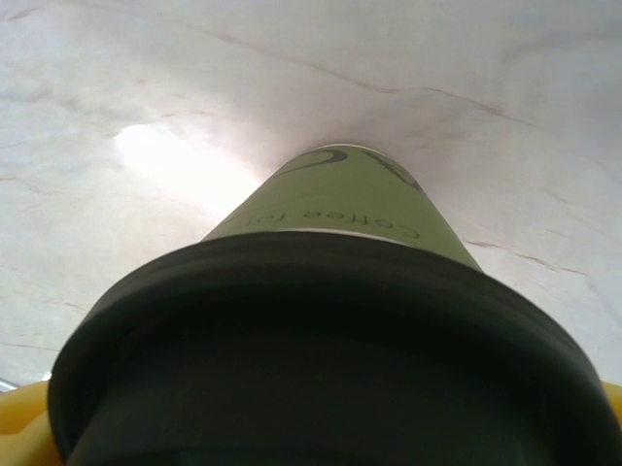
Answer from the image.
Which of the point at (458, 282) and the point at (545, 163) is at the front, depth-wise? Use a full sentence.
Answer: Looking at the point at (458, 282) and the point at (545, 163), what sits nearer the lens is the point at (458, 282).
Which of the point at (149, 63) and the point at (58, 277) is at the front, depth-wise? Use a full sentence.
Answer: Looking at the point at (149, 63) and the point at (58, 277), what sits nearer the lens is the point at (149, 63).
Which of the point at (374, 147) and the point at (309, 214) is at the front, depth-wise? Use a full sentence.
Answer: Looking at the point at (374, 147) and the point at (309, 214), what sits nearer the lens is the point at (309, 214).
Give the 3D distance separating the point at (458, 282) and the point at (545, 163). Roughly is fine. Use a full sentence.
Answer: Going straight from the point at (458, 282) to the point at (545, 163) covers 125 mm.
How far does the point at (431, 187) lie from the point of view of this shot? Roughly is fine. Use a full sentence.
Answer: The point at (431, 187) is at a depth of 149 mm.
